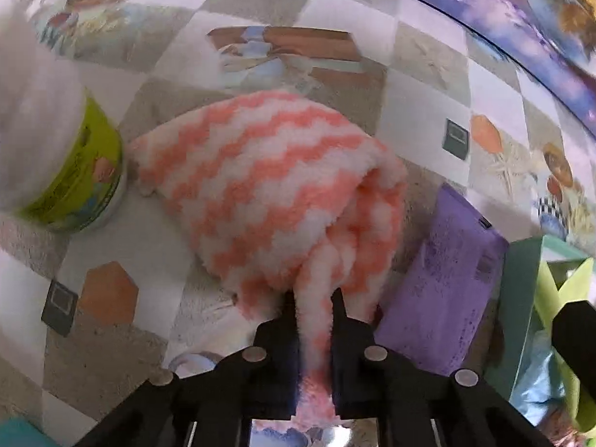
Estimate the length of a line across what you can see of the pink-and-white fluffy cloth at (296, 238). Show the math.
True size ≈ 8.6 cm
Endpoints: (224, 286), (404, 168)
Apparent size = √((404 - 224)² + (286 - 168)²) = 215 px
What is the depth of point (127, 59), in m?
0.133
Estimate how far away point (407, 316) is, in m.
0.126
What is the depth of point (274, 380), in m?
0.072
